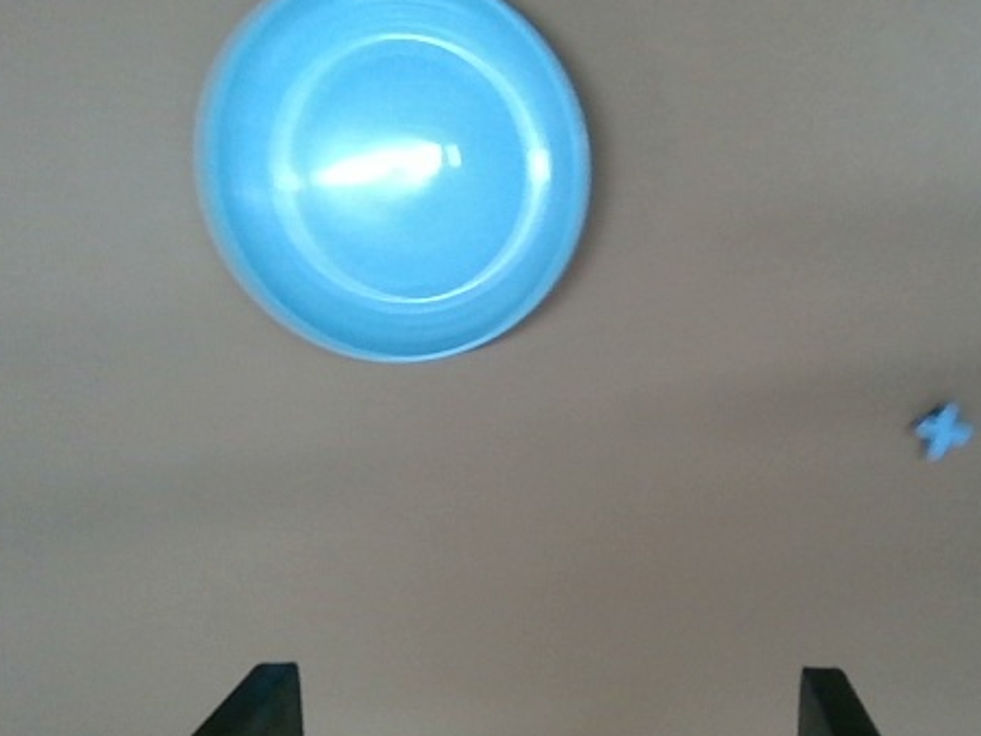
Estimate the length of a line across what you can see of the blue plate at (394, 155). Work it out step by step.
Physical span: about 20.0 cm
Edge pixels: (199, 162), (588, 162)
Apparent span = 588 - 199 = 389 px
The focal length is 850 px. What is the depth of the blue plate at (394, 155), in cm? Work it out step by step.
Depth = focal length * physical span / apparent span = 850 * 20.0 / 389 = 43.7 cm
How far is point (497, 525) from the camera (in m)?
0.51
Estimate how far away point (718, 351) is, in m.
0.48
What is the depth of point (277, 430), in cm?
49.6
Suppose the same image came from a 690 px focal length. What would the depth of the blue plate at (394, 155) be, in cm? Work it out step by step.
Depth = focal length * physical span / apparent span = 690 * 20.0 / 389 = 35.5 cm
